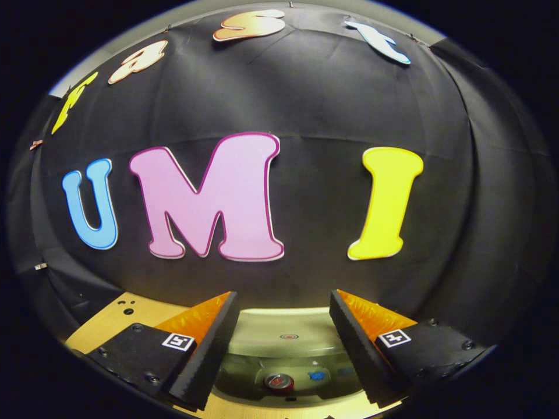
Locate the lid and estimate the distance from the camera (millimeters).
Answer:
[286, 337], 110 millimeters

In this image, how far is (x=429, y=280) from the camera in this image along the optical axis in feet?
1.531

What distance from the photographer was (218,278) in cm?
47.0

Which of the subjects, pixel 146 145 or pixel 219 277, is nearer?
pixel 146 145

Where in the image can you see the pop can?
(279, 381)

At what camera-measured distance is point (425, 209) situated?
0.396m

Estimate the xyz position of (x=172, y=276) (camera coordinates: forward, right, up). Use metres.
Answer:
(0.478, -0.330, -0.230)

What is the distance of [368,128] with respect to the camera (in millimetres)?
348

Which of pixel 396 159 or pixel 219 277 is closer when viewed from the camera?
pixel 396 159

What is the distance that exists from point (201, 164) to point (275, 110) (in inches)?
8.11

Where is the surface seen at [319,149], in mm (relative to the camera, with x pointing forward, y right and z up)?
(368, 83, 141)

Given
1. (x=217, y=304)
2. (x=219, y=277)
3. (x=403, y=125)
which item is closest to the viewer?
(x=217, y=304)

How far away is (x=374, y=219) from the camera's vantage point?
406 millimetres

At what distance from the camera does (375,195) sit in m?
0.388

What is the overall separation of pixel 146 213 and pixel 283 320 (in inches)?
18.10

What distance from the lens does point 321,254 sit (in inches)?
17.27

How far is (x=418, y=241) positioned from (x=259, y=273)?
463 mm

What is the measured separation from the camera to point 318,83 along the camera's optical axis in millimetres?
322

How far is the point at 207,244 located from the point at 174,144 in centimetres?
28.7
